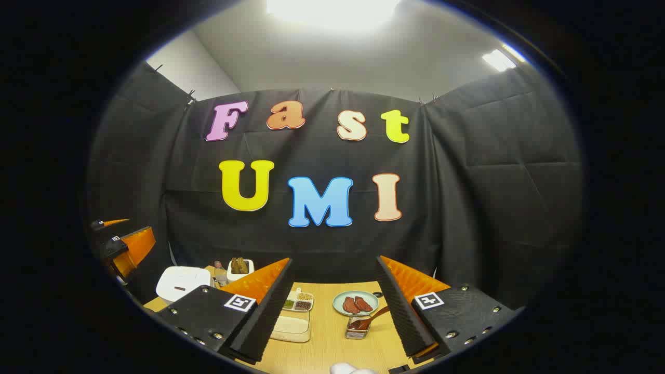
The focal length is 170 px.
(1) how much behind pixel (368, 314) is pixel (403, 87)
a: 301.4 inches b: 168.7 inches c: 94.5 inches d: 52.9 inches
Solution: d
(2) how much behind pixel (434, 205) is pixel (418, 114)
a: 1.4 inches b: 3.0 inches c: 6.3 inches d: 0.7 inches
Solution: c
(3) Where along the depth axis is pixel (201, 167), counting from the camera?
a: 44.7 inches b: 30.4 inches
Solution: b
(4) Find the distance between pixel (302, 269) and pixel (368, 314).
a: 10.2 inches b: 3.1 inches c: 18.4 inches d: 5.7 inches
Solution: c
